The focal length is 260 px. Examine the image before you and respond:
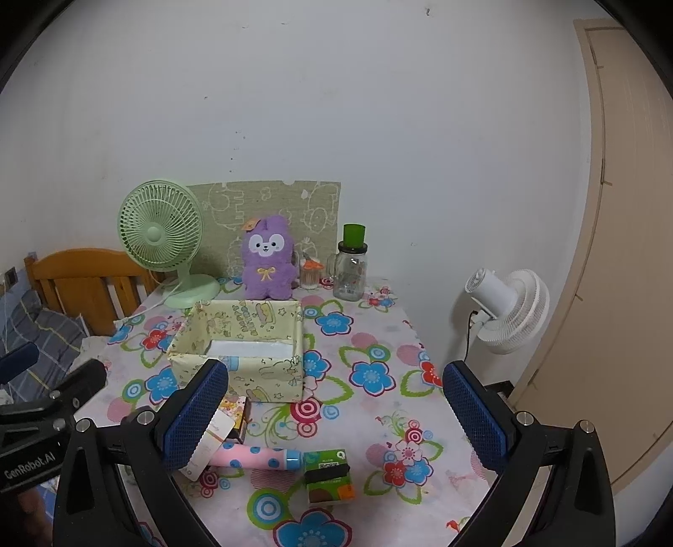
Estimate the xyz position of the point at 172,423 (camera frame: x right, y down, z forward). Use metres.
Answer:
(-0.051, 0.043, 0.062)

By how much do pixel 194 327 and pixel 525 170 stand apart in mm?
1073

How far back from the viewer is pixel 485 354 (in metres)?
1.058

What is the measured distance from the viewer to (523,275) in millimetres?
670

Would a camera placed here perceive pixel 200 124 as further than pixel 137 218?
Yes

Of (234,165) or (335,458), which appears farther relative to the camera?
(234,165)

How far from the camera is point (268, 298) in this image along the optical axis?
0.656 m

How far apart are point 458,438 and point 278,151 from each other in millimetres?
743

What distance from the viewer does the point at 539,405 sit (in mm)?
906

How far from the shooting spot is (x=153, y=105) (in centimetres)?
47.5

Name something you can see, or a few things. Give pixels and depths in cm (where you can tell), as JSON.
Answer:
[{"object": "white fan", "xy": [510, 309], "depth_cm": 65.0}, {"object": "pink dotted tube", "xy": [253, 456], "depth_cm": 26.1}, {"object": "yellow fabric box", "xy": [242, 341], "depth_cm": 47.5}, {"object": "small green carton", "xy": [327, 468], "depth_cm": 25.5}, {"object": "door", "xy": [626, 252]}, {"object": "purple plush toy", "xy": [267, 258], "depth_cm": 62.6}]

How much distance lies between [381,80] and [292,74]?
241mm

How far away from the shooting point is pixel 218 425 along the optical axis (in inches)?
11.26

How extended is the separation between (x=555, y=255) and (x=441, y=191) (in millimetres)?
685

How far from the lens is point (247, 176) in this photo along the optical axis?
0.632 metres

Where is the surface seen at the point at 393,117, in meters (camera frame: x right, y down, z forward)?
(0.161, -0.468, 0.586)

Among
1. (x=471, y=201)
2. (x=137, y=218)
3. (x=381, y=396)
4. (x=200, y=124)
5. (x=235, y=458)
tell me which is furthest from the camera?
(x=471, y=201)

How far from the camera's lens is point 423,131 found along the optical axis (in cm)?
60.7
